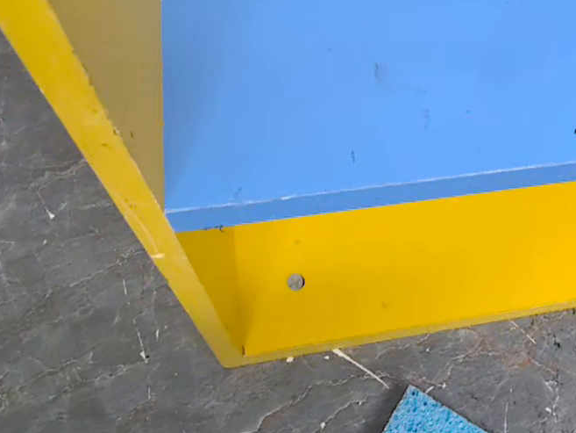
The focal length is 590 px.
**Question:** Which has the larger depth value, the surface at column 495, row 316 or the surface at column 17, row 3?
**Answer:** surface at column 495, row 316

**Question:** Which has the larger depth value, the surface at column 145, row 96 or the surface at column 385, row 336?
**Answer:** surface at column 385, row 336

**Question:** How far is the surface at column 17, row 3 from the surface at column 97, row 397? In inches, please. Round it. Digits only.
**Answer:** 9

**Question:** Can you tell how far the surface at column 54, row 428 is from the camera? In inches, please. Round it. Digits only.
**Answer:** 13

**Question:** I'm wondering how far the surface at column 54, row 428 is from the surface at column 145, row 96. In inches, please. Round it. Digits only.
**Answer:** 8

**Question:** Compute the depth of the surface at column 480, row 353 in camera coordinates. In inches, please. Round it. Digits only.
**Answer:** 12

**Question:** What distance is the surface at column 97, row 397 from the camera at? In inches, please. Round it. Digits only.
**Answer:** 13

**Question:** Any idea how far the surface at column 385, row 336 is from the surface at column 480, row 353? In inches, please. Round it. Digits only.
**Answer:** 2

